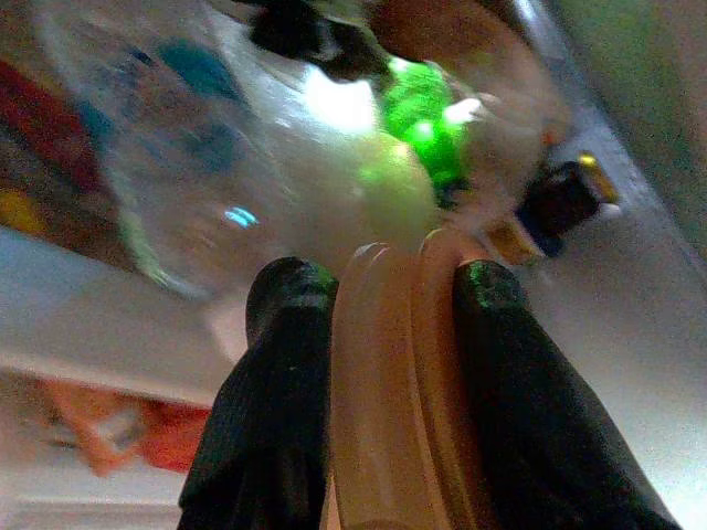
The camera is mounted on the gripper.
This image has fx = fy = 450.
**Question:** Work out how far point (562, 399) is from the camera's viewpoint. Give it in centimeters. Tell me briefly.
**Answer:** Point (562, 399) sits 6.3 centimeters from the camera.

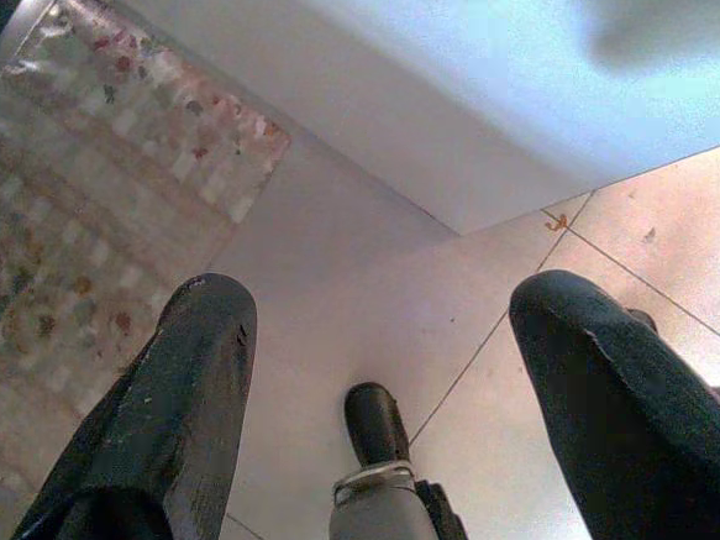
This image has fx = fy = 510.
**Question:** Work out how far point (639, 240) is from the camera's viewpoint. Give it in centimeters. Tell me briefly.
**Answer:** Point (639, 240) sits 64.2 centimeters from the camera.

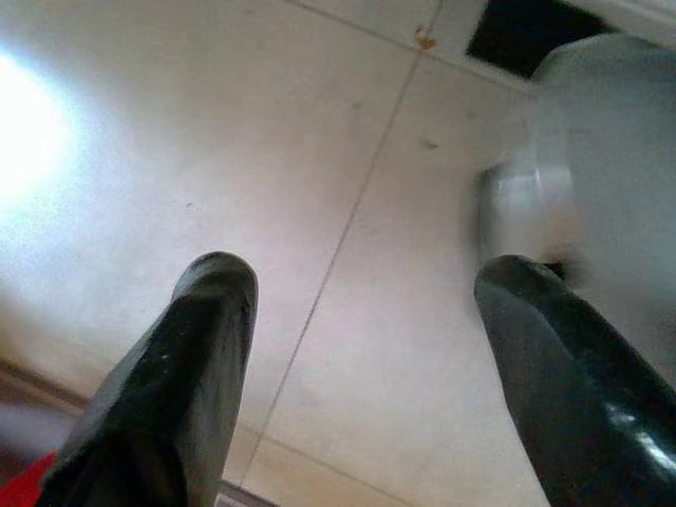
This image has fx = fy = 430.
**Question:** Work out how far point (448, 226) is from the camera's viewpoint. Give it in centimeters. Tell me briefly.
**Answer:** Point (448, 226) sits 58.0 centimeters from the camera.

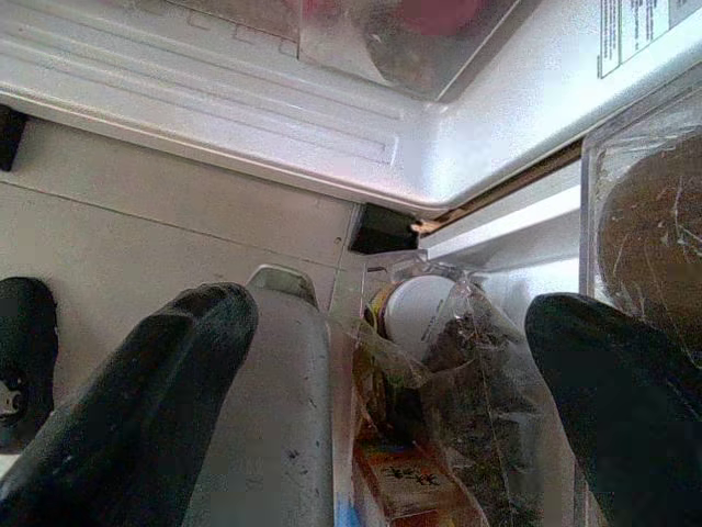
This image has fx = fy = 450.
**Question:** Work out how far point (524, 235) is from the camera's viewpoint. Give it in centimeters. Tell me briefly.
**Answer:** Point (524, 235) sits 33.3 centimeters from the camera.

